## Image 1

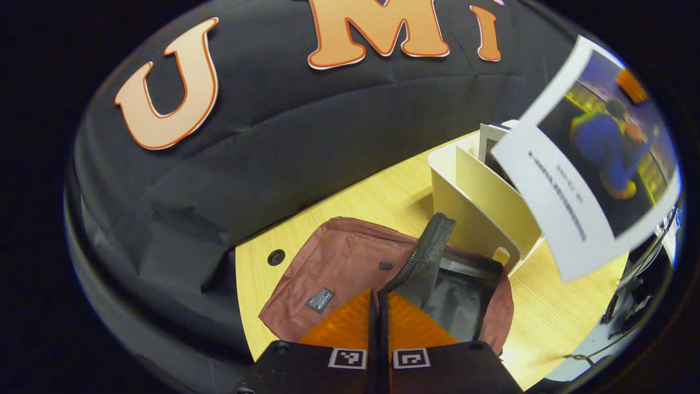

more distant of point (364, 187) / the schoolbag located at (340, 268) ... Point (364, 187)
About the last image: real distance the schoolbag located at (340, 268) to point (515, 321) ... 34.7 centimeters
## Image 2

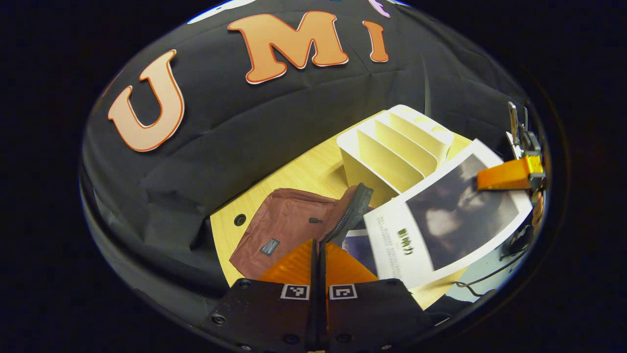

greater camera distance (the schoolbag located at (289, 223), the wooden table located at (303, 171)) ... The wooden table
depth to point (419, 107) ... 95.3 centimeters
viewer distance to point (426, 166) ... 35.5 centimeters
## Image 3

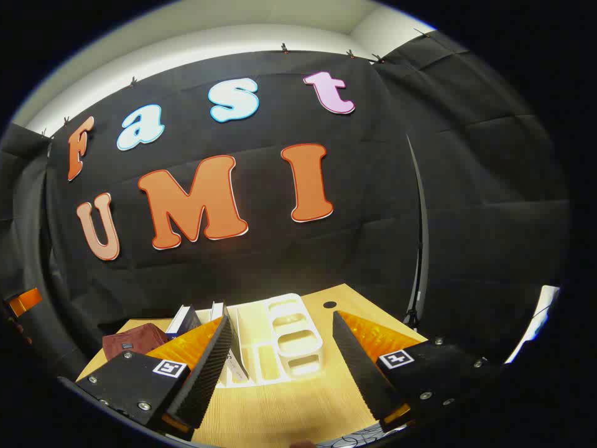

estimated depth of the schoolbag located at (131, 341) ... 36.4 centimeters
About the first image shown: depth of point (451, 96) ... 52.4 centimeters
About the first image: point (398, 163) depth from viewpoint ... 65.9 centimeters
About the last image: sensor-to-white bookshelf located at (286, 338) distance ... 39.9 centimeters
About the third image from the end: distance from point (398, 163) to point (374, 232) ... 37.0 centimeters
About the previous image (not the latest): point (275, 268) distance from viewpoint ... 8.7 centimeters
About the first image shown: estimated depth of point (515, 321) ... 20.6 centimeters
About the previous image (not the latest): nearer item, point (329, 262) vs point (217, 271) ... Point (329, 262)
